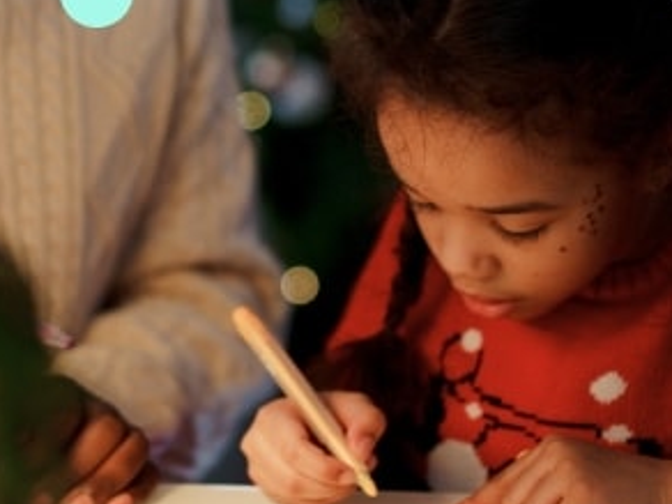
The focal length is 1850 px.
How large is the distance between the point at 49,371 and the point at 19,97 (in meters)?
1.01

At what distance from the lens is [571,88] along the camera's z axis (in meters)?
1.10

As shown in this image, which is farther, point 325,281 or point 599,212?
point 325,281

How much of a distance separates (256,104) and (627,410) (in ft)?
5.17

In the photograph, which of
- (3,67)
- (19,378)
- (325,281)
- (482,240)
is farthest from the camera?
(325,281)

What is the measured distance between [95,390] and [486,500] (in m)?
0.36

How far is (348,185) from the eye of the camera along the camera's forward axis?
273 centimetres

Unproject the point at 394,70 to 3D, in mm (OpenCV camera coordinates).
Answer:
(36, -113, 1145)

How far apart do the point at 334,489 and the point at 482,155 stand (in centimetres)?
21

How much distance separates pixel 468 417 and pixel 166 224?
14.7 inches

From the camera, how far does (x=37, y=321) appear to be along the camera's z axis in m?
0.45

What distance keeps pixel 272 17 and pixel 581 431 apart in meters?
1.61

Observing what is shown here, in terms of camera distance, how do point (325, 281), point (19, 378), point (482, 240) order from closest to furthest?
point (19, 378) → point (482, 240) → point (325, 281)

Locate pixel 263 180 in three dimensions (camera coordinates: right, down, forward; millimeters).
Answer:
(-109, -108, 2789)

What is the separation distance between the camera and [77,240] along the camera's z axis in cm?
147

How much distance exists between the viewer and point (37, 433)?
1.50 ft

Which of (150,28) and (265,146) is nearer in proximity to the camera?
(150,28)

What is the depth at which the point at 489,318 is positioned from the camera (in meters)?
1.30

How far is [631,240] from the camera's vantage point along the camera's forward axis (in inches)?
47.8

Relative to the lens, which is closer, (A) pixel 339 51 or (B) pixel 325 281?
(A) pixel 339 51

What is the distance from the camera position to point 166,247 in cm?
153

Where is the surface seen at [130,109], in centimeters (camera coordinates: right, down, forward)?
(-17, -12, 149)

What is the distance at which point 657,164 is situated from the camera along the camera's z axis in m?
1.16
